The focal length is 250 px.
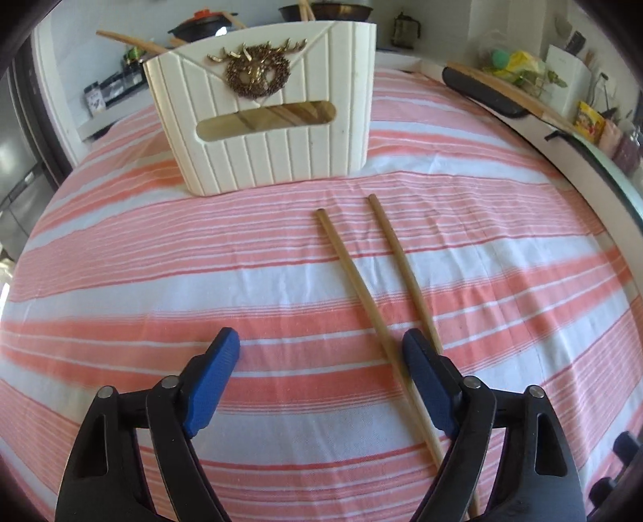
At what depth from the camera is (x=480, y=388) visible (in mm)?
64

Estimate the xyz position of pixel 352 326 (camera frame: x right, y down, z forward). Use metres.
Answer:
(0.017, 0.031, 0.122)

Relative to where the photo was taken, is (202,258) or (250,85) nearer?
(250,85)

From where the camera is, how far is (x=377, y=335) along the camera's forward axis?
118mm

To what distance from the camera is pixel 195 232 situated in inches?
6.37

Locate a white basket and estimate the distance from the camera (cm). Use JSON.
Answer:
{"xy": [277, 117], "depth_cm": 14.1}

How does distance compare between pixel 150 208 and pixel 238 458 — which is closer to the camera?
pixel 238 458

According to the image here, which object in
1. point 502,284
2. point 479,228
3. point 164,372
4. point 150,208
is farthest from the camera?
point 150,208

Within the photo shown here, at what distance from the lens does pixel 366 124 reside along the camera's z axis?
163 millimetres

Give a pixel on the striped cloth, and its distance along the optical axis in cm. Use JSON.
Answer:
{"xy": [161, 289], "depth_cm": 13.5}

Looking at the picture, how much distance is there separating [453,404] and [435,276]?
0.291ft

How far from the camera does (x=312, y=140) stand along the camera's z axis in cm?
16.0

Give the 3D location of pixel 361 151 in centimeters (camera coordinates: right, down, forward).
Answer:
(3.3, -9.1, 18.0)

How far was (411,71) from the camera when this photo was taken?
1.615 feet

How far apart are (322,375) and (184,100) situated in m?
0.181

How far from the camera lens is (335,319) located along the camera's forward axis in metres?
0.124

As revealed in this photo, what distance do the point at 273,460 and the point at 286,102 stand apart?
19.7cm

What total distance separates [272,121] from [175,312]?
13.6 centimetres

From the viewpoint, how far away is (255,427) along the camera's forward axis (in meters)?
0.093
